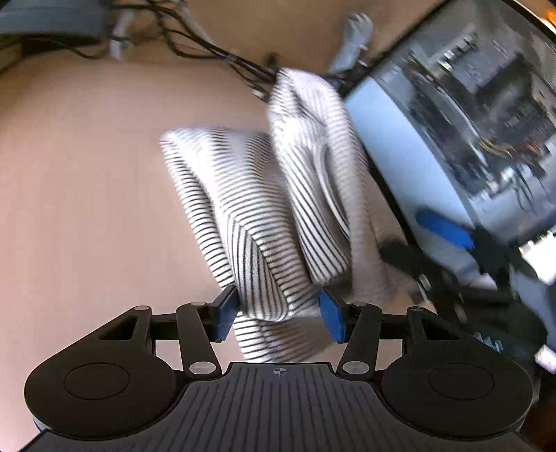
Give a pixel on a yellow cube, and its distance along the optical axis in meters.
no yellow cube in view
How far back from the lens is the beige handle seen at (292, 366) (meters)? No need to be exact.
beige handle not visible
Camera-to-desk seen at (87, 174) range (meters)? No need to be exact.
around 0.14 m
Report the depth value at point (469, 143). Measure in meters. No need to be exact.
around 0.28 m
